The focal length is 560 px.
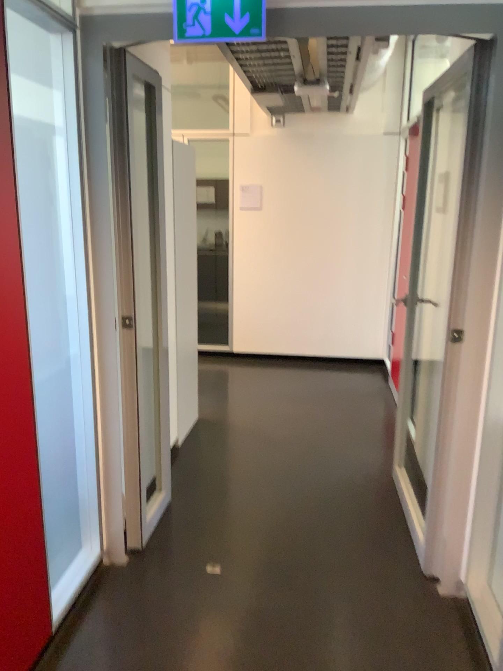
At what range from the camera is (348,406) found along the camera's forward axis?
4289 millimetres

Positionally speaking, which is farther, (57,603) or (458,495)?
(458,495)

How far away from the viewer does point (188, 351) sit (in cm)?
369

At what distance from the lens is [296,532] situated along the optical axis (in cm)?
265

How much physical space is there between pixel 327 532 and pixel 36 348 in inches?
63.6

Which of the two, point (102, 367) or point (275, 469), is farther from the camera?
point (275, 469)

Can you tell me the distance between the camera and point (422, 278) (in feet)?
9.67

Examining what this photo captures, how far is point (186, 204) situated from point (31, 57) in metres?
1.57

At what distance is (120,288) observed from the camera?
2.26 metres

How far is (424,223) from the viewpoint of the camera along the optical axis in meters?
2.88

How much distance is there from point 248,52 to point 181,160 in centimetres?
71

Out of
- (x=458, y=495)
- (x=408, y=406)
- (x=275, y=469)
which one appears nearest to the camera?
(x=458, y=495)

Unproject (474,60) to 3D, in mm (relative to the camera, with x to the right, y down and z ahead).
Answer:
(794, -950, 1973)

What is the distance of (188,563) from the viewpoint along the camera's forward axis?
7.92ft

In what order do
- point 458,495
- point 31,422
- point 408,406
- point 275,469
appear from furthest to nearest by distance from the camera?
point 408,406 → point 275,469 → point 458,495 → point 31,422

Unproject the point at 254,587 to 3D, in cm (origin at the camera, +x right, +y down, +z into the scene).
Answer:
(2, 106, 227)

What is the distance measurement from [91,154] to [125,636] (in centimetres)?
177

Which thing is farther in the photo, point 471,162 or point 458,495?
point 458,495

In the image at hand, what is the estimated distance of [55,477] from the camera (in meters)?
1.98

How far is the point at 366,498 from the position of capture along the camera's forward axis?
296cm

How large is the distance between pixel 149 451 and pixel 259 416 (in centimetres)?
158

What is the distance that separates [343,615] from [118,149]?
2.00 m

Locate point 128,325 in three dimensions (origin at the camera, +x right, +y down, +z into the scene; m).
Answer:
(-0.51, -0.01, 2.32)
